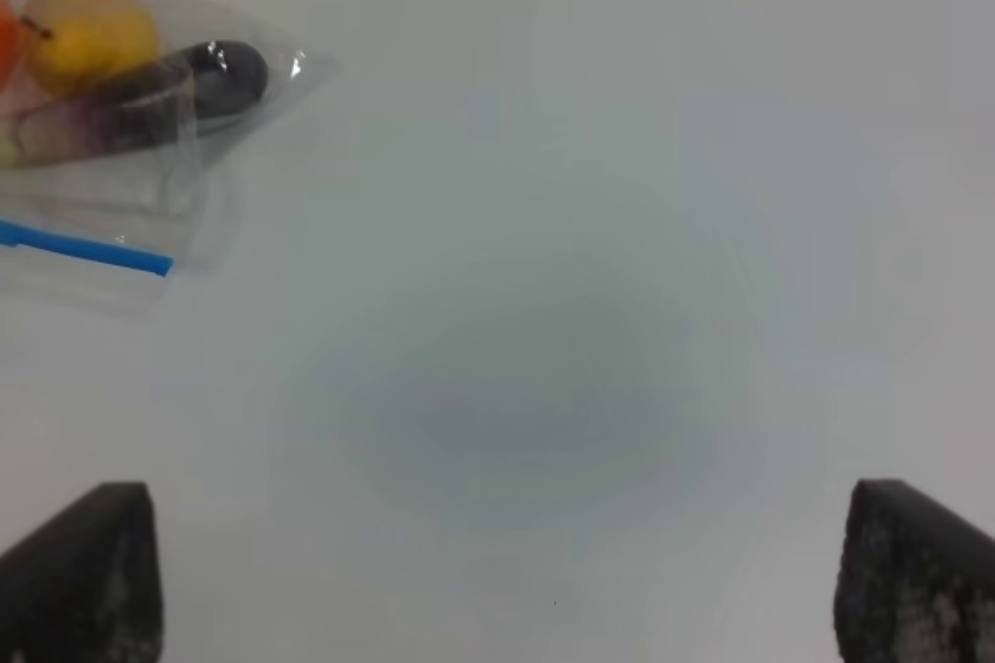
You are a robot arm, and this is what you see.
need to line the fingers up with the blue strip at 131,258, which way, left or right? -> Going by the photo, left.
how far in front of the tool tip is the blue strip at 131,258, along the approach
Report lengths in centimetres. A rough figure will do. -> The blue strip at 131,258: 32 centimetres.
